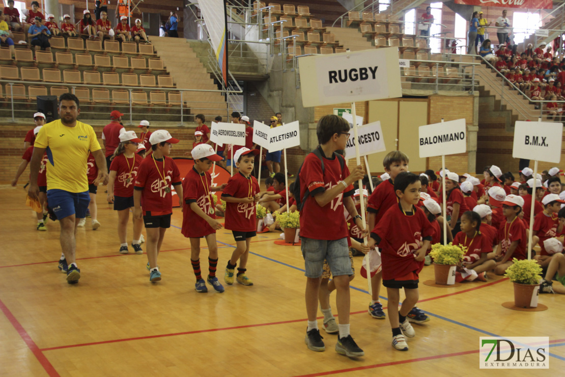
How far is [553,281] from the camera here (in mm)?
6816

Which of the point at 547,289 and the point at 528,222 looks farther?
the point at 528,222

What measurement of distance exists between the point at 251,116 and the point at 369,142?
1630 centimetres

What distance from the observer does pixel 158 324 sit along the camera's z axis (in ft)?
16.8

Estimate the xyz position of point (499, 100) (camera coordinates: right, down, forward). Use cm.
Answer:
(915, -370, 2156)

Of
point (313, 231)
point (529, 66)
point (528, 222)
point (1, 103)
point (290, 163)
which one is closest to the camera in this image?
point (313, 231)

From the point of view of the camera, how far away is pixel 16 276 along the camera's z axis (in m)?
6.79

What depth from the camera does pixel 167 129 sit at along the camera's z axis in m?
17.1

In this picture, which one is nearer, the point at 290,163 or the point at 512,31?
the point at 290,163

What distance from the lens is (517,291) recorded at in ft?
18.9

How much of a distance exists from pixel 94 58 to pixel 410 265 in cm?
1697

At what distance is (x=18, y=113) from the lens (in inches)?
640

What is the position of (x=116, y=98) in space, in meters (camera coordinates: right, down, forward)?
(-5.73, -3.12, 17.69)

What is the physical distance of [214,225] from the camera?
582cm

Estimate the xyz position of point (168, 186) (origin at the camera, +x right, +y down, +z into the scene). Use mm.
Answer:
(-1466, -30, 6598)

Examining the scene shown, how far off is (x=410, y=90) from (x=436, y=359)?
52.8ft

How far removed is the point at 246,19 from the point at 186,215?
17871mm

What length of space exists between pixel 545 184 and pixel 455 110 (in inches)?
372

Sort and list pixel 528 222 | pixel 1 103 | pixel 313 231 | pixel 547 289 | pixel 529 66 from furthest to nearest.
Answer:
1. pixel 529 66
2. pixel 1 103
3. pixel 528 222
4. pixel 547 289
5. pixel 313 231

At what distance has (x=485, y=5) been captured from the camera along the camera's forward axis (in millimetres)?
25219

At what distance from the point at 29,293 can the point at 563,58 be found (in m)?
27.0

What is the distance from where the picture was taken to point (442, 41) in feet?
93.9

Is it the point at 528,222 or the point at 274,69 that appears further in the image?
the point at 274,69
